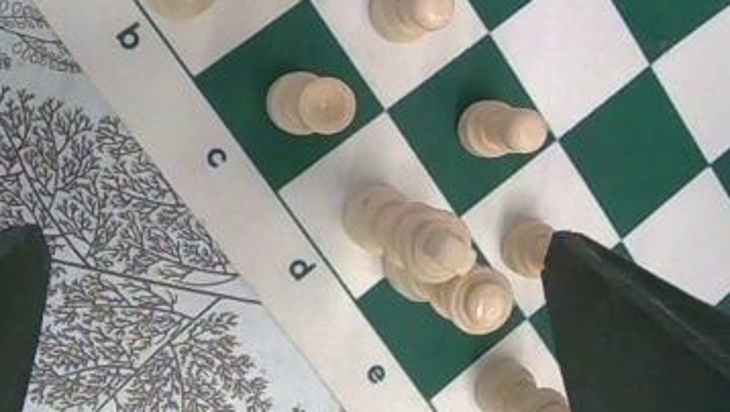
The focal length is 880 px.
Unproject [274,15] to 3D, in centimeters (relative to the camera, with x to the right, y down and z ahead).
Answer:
(-2.4, -5.0, 22.4)

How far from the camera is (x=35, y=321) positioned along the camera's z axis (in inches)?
5.65

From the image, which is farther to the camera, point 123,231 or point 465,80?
point 465,80

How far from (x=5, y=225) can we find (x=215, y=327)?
5.9 centimetres

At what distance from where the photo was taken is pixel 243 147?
0.226 meters

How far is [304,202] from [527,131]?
60mm

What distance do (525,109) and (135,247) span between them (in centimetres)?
10.5

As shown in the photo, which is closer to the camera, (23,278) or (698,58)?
(23,278)

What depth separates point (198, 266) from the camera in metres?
0.228

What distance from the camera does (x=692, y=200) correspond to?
0.884 ft

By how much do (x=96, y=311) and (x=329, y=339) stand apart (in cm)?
6.2

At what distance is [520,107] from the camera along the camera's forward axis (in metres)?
0.249

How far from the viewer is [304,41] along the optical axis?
0.747ft

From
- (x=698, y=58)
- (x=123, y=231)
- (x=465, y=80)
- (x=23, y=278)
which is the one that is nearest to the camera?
(x=23, y=278)

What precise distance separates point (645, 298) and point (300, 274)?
0.440 feet

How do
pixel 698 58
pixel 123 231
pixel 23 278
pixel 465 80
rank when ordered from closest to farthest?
pixel 23 278
pixel 123 231
pixel 465 80
pixel 698 58

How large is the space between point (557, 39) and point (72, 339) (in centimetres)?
15.5

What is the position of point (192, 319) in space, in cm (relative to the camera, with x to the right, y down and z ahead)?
(-4.5, 2.9, 23.0)

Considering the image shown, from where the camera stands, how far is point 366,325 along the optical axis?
0.243 meters

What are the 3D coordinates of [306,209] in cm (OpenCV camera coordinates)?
(-1.6, 0.1, 23.4)

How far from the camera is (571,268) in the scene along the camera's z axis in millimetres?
139

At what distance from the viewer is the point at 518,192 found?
0.826ft
